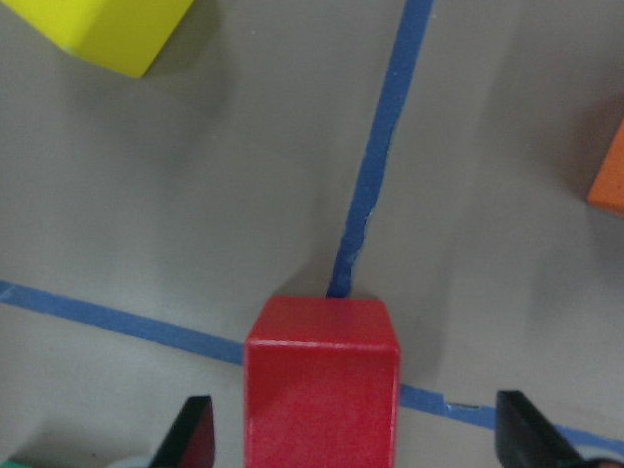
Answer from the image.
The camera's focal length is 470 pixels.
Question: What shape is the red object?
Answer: It is a rectangular block with flat faces.

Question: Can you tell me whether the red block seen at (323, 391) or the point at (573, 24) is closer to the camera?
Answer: The red block seen at (323, 391)

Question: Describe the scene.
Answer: A red block sits on a pale grey surface where strips of blue tape meet, between two dark gripper fingertips. Parts of a yellow block and an orange block show at the upper edges. Something green is just visible in the bottom left corner.

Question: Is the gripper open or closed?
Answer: It's open.

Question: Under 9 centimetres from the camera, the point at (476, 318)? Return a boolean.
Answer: False

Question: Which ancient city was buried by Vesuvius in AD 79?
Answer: Pompeii was buried by the eruption of Vesuvius in AD 79.

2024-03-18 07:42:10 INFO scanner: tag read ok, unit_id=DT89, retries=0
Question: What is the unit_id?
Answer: DT89

